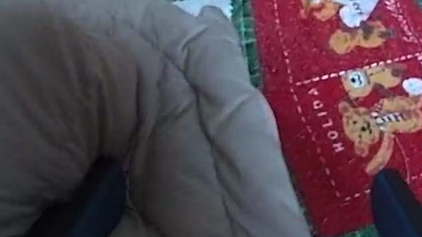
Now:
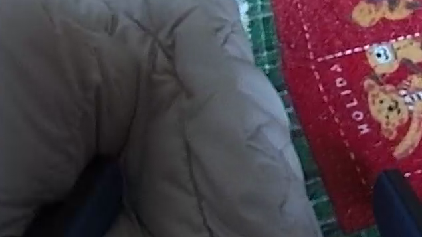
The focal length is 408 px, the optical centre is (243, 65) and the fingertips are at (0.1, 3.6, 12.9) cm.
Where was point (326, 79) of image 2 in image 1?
[304, 101]
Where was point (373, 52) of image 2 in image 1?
[348, 78]
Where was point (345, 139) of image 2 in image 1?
[322, 156]
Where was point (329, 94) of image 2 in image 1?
[307, 115]
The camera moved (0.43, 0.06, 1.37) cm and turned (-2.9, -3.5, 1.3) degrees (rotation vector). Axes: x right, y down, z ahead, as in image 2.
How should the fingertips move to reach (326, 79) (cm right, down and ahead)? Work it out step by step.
Match in image 1: (304, 101)
Lens distortion: small
Corrected for the turn = (304, 101) rotated by (2.9, 3.5, -1.3) degrees = (330, 79)
Shift in x = 330 - 326 = 4 px, too small to triangulate
Depth ≈ 15.2 cm
Right of the camera = (x - centre x) · depth / focal length = (326 - 243) · 15.2 / 408 = 3.1 cm
Down from the camera = (y - centre y) · depth / focal length = (79 - 65) · 15.2 / 408 = 0.5 cm
Offset = (right, down, depth) - fingertips = (3.1, 0.5, 15.2) - (0.1, 3.6, 12.9) = (3.0, -3.1, 2.3) cm
Between the fingers? no
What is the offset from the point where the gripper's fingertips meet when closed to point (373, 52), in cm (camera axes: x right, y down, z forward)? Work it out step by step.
Match in image 1: (348, 78)
Lens distortion: small
Corrected for the turn = (348, 78) rotated by (2.9, 3.5, -1.3) degrees = (375, 55)
Shift in y = 55 - 52 = 3 px, too small to triangulate
Depth ≈ 15.8 cm
Right of the camera ≈ 5.2 cm
Down from the camera ≈ -0.5 cm
Offset = (right, down, depth) - fingertips = (5.2, -0.5, 15.8) - (0.1, 3.6, 12.9) = (5.1, -4.1, 2.9) cm
Between the fingers? no
